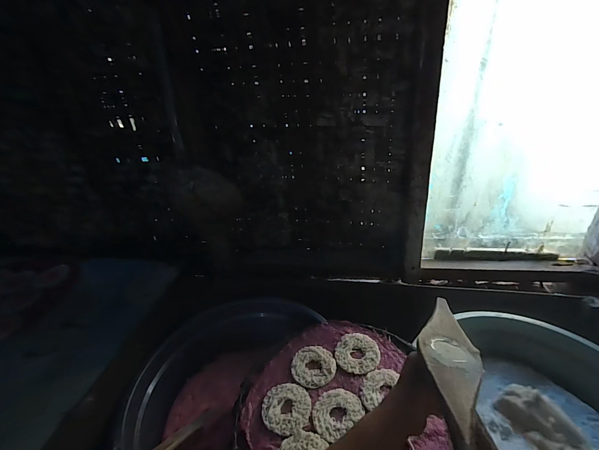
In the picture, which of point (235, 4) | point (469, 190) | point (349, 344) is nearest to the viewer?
point (349, 344)

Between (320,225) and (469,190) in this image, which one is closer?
(320,225)

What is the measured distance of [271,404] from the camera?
48.3 cm

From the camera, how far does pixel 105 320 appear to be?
27.25 inches

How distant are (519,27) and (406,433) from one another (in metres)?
1.875

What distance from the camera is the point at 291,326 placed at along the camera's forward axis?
2.028 ft

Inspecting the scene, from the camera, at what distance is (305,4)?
2.061 ft

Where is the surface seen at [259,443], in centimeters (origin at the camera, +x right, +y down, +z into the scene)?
(-6.0, 32.6, 44.0)

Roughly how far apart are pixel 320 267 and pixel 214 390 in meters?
0.466

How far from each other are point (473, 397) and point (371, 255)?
63.6cm

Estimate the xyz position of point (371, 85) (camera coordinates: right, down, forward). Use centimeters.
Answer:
(16.6, -31.8, 67.3)

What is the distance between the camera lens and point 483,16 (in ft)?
4.854

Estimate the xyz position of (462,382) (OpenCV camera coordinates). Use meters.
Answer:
(0.161, 0.156, 0.292)

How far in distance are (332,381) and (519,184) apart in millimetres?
2060

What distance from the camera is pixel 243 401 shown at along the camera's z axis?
1.619 feet

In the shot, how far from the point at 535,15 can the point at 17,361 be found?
85.11 inches

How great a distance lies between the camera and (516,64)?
154.1 cm

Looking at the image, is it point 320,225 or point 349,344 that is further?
point 320,225

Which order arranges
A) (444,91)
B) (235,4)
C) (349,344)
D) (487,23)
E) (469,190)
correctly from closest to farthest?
1. (349,344)
2. (235,4)
3. (487,23)
4. (444,91)
5. (469,190)

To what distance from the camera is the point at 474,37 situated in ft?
5.142

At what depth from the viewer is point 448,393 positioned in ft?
0.900

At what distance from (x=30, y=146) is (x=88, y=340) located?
61.8 cm

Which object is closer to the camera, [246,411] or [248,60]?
[246,411]
